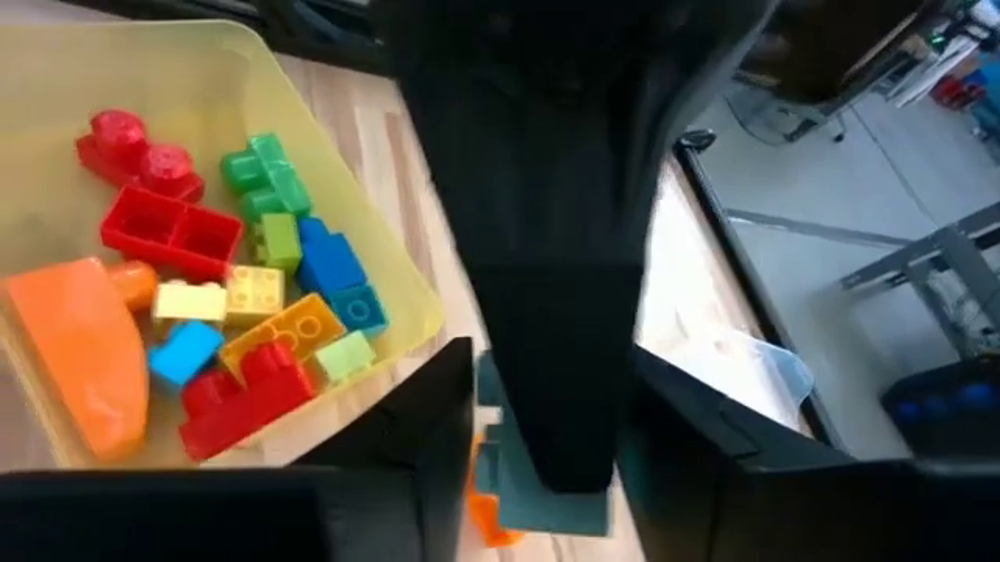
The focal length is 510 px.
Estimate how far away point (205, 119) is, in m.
0.363
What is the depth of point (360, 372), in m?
0.296
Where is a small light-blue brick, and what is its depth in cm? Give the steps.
Pixel: (196, 341)
Edge pixels: (169, 335), (201, 367)
Size in pixels = √((201 - 169)² + (367 - 335)²) = 45 px
Physical size ≈ 2.3 cm
Distance = focal length × physical size / size in pixels = 510 × 2.3 / 45 = 26.1 cm
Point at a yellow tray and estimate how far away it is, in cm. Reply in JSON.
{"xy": [189, 72], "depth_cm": 35.6}
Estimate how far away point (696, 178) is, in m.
0.671
